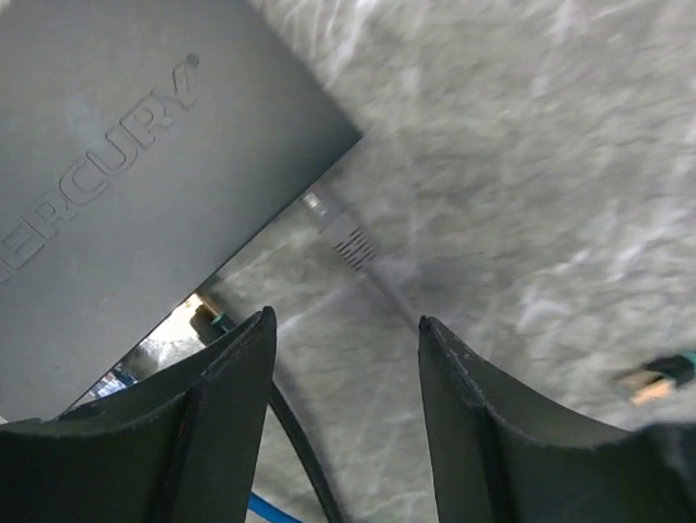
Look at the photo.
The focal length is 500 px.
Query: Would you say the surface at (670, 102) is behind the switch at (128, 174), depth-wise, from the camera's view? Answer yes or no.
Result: yes
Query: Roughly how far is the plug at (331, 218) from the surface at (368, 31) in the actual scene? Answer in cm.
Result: 7.2 centimetres
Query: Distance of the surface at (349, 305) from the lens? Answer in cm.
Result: 20.7 centimetres
